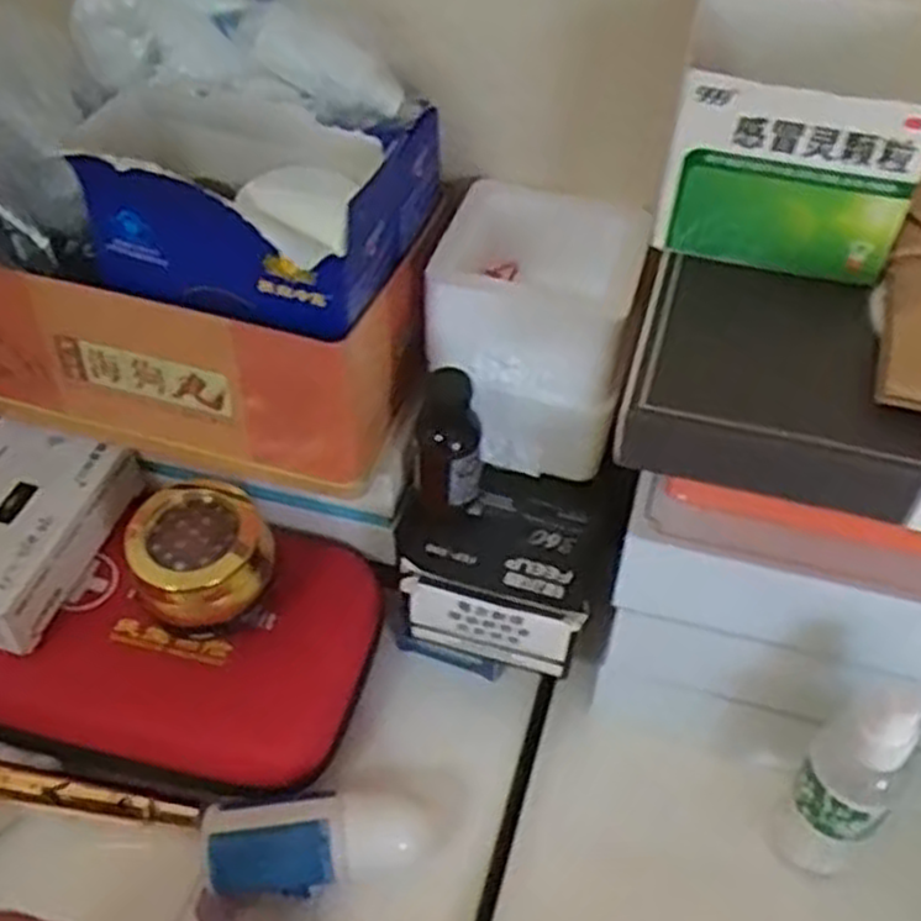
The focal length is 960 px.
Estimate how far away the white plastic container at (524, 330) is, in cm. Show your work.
Edge pixels: (551, 192), (496, 466)
Real size ≈ 13.5 cm
Apparent size = √((551 - 496)² + (466 - 192)²) = 279 px
Depth = focal length · real size / apparent size = 960 · 13.5 / 279 = 46.5 cm
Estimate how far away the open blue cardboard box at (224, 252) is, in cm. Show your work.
Edge pixels: (90, 243), (436, 198)
Real size ≈ 14.4 cm
Apparent size = √((436 - 90)² + (243 - 198)²) = 349 px
Depth = focal length · real size / apparent size = 960 · 14.4 / 349 = 39.6 cm
